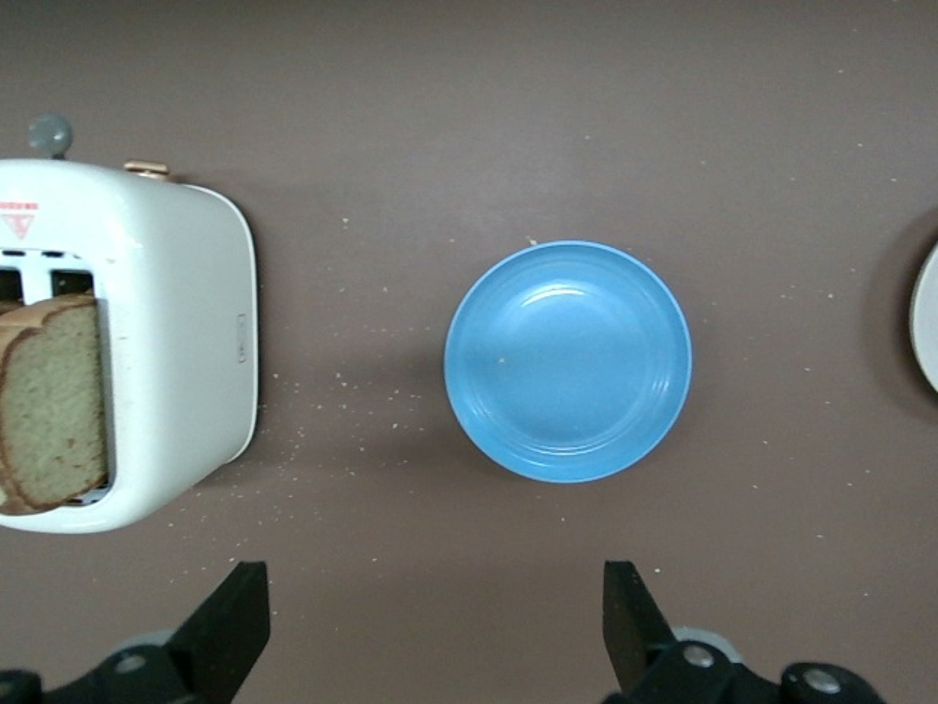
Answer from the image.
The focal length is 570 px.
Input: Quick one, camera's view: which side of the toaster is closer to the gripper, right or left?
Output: right
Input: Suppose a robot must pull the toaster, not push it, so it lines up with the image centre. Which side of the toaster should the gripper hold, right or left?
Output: right
